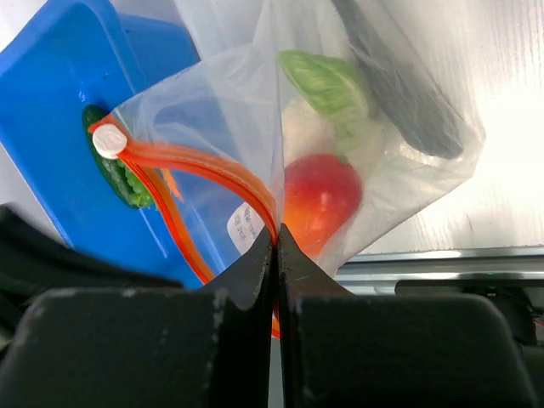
(1) Tell me how far into the scene the spot at x=370, y=47 sits, measured from the camera. Report lengths in cm. Just the number.
Solution: 29.1
(2) Estimate the distance between the camera and the spot at x=410, y=137. Report lengths in cm. Just the number.
Solution: 30.1
(3) I need to know which of the spot at x=24, y=140 and the spot at x=481, y=19 is farther from the camera.
Solution: spot at x=24, y=140
(4) Depth reading at the spot at x=32, y=171, in cm? Just the number.
Solution: 45.0
(5) Give me the depth of the spot at x=71, y=140. Report lengths in cm. Just the number.
Solution: 47.4
(6) Measure how far the spot at x=410, y=137 and the spot at x=32, y=171 are from each other. Report lengths in cm. Just the number.
Solution: 48.0
(7) The spot at x=71, y=140 is how far from the spot at x=481, y=19, in cm? Just the number.
Solution: 50.7
